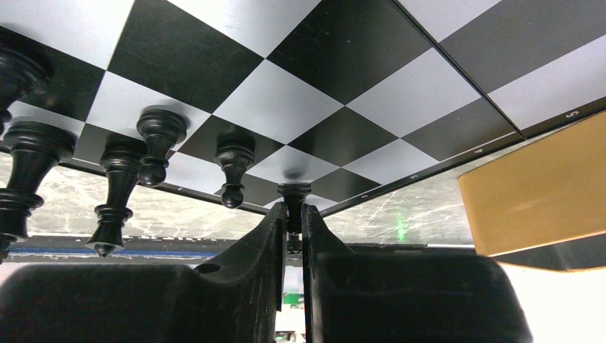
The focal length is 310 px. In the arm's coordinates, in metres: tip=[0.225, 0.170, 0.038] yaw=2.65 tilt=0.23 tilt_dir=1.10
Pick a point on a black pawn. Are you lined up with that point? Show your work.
Black pawn: pixel (294, 191)
Spot straight below the gripper: (297, 184)
Gap right in the picture ≈ -0.002 m
Gap up in the picture ≈ -0.005 m
Picture right, in the arm's axes = (cos(yaw), sin(yaw)) = (cos(2.65), sin(2.65)) = (-0.882, 0.472)
Picture up, in the arm's axes = (-sin(yaw), cos(yaw)) = (-0.472, -0.882)
Move = gap right × picture right + gap up × picture up = -0.002 × (-0.882, 0.472) + (-0.005) × (-0.472, -0.882) = (0.004, 0.003) m
New position = tip + move = (0.225, 0.170) + (0.004, 0.003) = (0.229, 0.173) m
Distance to move = √(0.004² + 0.003²) = 0.005 m
Lined up (within 0.02 m)? 0.005 < 0.02, so yes
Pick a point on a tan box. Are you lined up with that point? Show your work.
Tan box: pixel (536, 193)
Spot straight below the gripper: (297, 184)
Gap right in the picture ≈ 0.118 m
Gap up in the picture ≈ 0.002 m
Picture right, in the arm's axes = (cos(yaw), sin(yaw)) = (cos(2.65), sin(2.65)) = (-0.882, 0.472)
Picture up, in the arm's axes = (-sin(yaw), cos(yaw)) = (-0.472, -0.882)
Move = gap right × picture right + gap up × picture up = 0.118 × (-0.882, 0.472) + 0.002 × (-0.472, -0.882) = (-0.105, 0.054) m
New position = tip + move = (0.225, 0.170) + (-0.105, 0.054) = (0.120, 0.224) m
Distance to move = √((-0.105)² + 0.054²) = 0.118 m
Lined up (within 0.02 m)? 0.118 ≥ 0.02, so no
